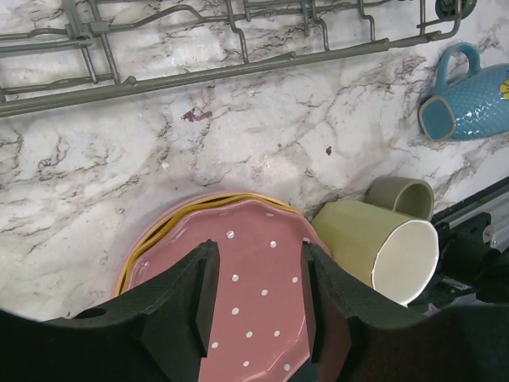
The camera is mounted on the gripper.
What's the along-axis gap between the gripper tips and the mug at (488, 102)? Reply in plain English. -> Approx. 236 millimetres.
Looking at the image, is the mug at (488, 102) situated on the gripper's left or right? Reply in plain English. -> Pretty sure it's right.
What is the Euclidean distance from the gripper fingertips to the pink dotted plate at (257, 348)? Reply in plain English. -> Looks like 202 millimetres.
